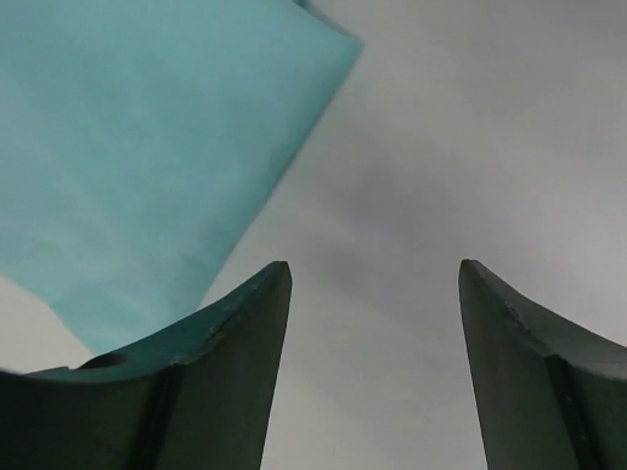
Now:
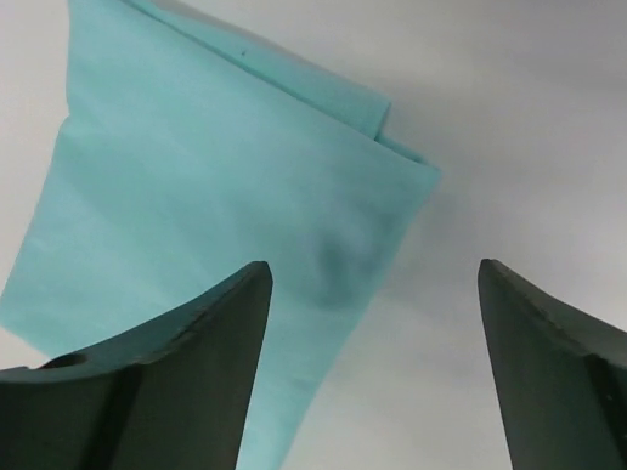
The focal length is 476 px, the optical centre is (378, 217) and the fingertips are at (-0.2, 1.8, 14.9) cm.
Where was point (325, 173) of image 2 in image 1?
[245, 36]
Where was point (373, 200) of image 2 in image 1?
[291, 68]
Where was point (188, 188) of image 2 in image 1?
[99, 43]
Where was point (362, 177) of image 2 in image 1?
[282, 43]
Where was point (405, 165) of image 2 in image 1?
[327, 35]
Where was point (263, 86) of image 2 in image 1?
out of view
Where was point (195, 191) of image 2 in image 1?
[105, 46]
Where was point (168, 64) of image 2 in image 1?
out of view
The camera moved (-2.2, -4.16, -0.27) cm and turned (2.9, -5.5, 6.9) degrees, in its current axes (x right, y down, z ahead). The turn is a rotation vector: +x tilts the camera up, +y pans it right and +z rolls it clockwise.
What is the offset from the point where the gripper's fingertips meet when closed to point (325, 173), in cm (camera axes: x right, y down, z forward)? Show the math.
Same point in image 1: (245, 36)
Lens distortion: small
Corrected for the turn = (245, 36) rotated by (-2.9, 5.5, -6.9) degrees = (276, 81)
Disparity in y = 81 - 173 = -92 px
Pixels from centre = 81 - 217 = -136 px
Depth = (focal length * move down - pixels from centre * move ahead) / disparity = (476 * (-4.16) - (-136) * (-0.27)) / (-92) = (-1980.16 - 36.72) / (-92) = -2016.88 / (-92) = 21.9 cm
Right of the camera = (x - centre x) * depth / focal length = (325 - 378) * 21.9 / 476 = -2.4 cm
Down from the camera = (y - centre y) * depth / focal length = (173 - 217) * 21.9 / 476 = -2.0 cm
Offset = (right, down, depth) - fingertips = (-2.4, -2.0, 21.9) - (-0.2, 1.8, 14.9) = (-2.2, -3.8, 7.0) cm
Between the fingers? no
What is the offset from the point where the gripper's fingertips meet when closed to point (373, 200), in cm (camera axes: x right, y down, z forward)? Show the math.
Same point in image 1: (291, 68)
Lens distortion: small
Corrected for the turn = (291, 68) rotated by (-2.9, 5.5, -6.9) degrees = (323, 104)
Disparity in y = 104 - 200 = -96 px
Pixels from centre = 104 - 217 = -113 px
Depth = (focal length * move down - pixels from centre * move ahead) / disparity = (476 * (-4.16) - (-113) * (-0.27)) / (-96) = (-1980.16 - 30.51) / (-96) = -2010.67 / (-96) = 20.9 cm
Right of the camera = (x - centre x) * depth / focal length = (373 - 378) * 20.9 / 476 = -0.2 cm
Down from the camera = (y - centre y) * depth / focal length = (200 - 217) * 20.9 / 476 = -0.7 cm
Offset = (right, down, depth) - fingertips = (-0.2, -0.7, 20.9) - (-0.2, 1.8, 14.9) = (0.0, -2.5, 6.0) cm
Between the fingers? no
